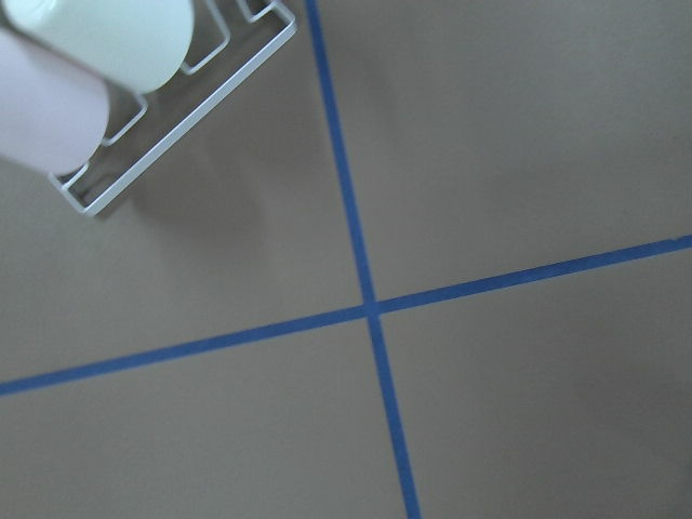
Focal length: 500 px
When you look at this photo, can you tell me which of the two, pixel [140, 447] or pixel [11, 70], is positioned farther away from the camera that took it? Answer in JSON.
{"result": "pixel [140, 447]"}

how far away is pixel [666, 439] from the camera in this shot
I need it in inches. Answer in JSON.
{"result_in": 14.1}

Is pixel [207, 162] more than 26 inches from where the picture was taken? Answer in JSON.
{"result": false}

